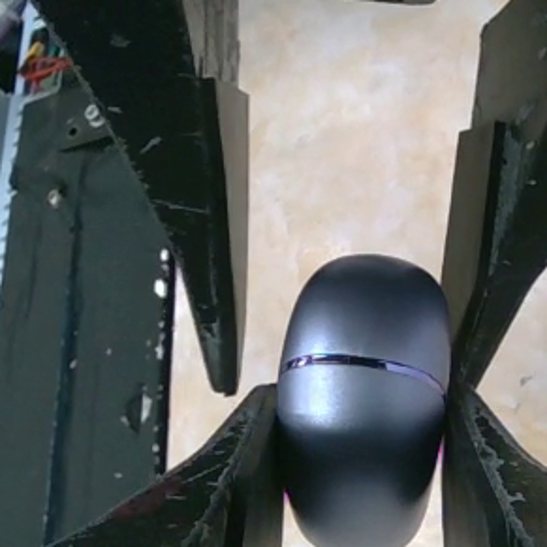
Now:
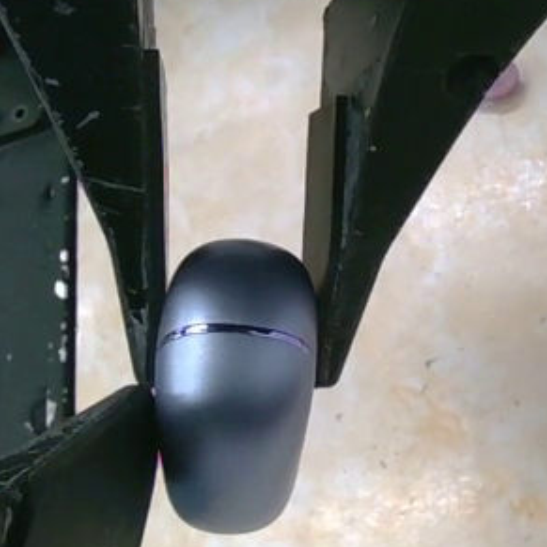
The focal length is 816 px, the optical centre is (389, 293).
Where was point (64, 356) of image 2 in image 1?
[161, 353]
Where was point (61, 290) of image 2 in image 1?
[160, 288]
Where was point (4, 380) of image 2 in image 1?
[104, 374]
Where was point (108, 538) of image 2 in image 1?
on the gripper
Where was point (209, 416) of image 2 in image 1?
moved
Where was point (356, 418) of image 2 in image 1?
hidden
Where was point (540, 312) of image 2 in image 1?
out of view
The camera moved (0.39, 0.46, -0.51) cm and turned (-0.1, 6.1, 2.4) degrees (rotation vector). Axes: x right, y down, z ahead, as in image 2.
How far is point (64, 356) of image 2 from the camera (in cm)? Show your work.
Same point in image 1: (161, 353)
Lens distortion: small
Corrected for the turn = (161, 353) rotated by (0.1, -6.1, -2.4) degrees = (67, 365)
Parallax in y = 365 - 356 = 9 px, too small to triangulate
Depth by eye ~ 40.3 cm
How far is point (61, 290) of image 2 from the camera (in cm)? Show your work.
Same point in image 1: (160, 288)
Lens distortion: small
Corrected for the turn = (160, 288) rotated by (0.1, -6.1, -2.4) degrees = (63, 298)
Parallax in y = 298 - 290 = 8 px, too small to triangulate
Depth by eye ~ 41.6 cm
